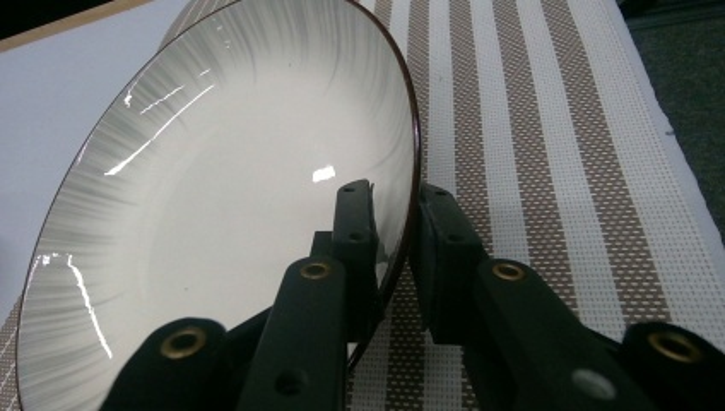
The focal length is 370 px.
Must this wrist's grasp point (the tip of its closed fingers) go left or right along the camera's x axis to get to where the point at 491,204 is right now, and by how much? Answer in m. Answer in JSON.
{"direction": "right", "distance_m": 0.039}

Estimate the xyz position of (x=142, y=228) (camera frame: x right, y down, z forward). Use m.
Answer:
(-0.104, 0.011, 0.176)

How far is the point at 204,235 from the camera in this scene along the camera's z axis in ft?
0.539

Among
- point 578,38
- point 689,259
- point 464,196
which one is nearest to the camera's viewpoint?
point 689,259

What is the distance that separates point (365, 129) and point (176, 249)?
0.103 metres

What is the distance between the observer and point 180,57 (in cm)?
17.3

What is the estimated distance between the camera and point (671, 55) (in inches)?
35.24

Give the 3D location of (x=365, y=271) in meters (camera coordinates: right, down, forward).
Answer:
(0.001, 0.013, 0.075)

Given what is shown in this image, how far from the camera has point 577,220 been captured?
0.405 feet

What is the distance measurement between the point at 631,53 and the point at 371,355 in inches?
6.27

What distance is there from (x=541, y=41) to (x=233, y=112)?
147 mm

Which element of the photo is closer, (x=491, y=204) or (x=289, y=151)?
(x=491, y=204)

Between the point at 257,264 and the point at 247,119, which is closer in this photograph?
the point at 257,264

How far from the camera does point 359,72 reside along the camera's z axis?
129 mm

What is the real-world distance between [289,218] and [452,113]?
84mm

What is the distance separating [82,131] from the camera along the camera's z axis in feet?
0.895

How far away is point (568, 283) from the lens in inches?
4.49

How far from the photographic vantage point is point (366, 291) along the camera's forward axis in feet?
0.249

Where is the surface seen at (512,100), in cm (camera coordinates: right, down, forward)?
(6.4, -4.5, 15.8)

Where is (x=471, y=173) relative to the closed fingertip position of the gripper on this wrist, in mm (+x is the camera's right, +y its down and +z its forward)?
(34, -19, 33)

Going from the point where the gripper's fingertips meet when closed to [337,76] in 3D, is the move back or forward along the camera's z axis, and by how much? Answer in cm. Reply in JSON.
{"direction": "forward", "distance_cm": 2.9}

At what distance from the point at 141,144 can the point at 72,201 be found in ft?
0.129

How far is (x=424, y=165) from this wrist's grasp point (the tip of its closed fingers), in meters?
0.051

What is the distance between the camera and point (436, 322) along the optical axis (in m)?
0.076

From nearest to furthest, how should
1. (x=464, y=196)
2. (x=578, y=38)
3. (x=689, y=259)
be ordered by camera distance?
(x=689, y=259) < (x=464, y=196) < (x=578, y=38)

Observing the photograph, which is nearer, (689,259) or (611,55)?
(689,259)

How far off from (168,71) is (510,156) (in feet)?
0.521
